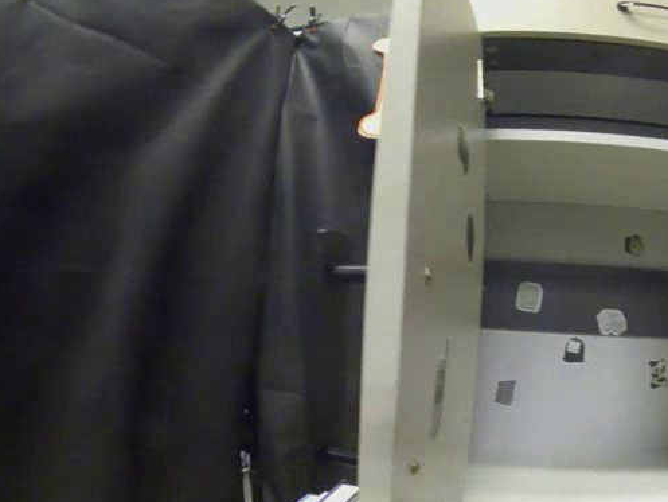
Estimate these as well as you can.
Query: Estimate how far from the lens the spot at pixel (381,89) is. [m]
Result: About 0.813m
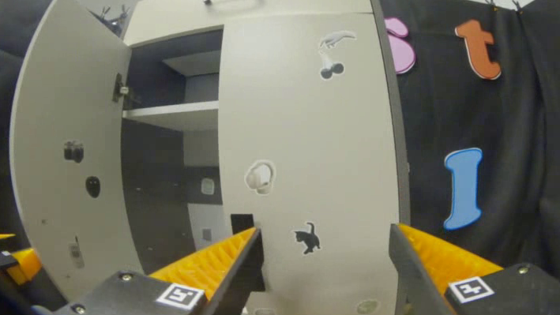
Query: Estimate how far from the lens the spot at pixel (179,48) is. [m]
Result: About 0.424m
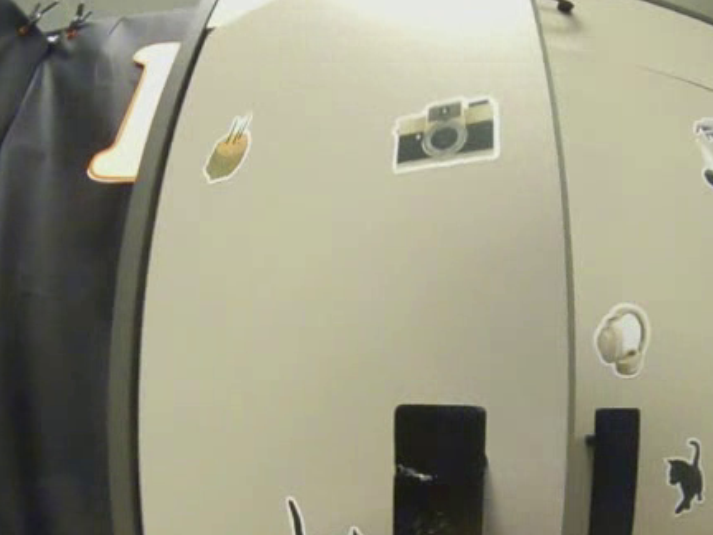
Query: Estimate how far from the lens the spot at pixel (184,61) is. [m]
Result: About 0.363m
